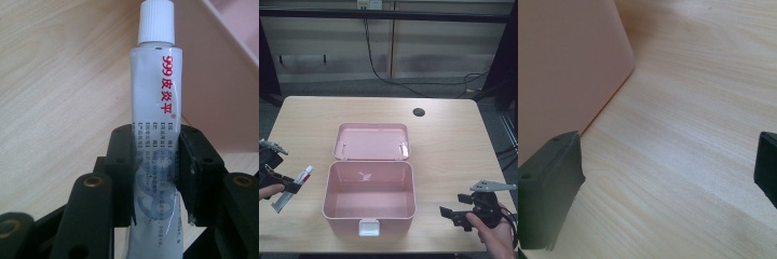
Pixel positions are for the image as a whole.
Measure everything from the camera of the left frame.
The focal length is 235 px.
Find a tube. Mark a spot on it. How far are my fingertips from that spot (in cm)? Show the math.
Where the fingertips would meet: at (152, 145), depth: about 11.4 cm
Tube: at (157, 134), depth: about 9.7 cm
Forward = object depth - fingertip depth = 9.7 - 11.4 = -1.7 cm
Right of the fingertips: about 0.0 cm
Down from the fingertips: about -0.6 cm
Distance = sqrt(forward^2 + right^2 + down^2) = sqrt((-1.7)^2 + 0.0^2 + (-0.6)^2) = 1.8 cm
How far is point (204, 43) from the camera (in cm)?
14.7
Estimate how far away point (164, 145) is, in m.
0.097
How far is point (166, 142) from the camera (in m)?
0.097
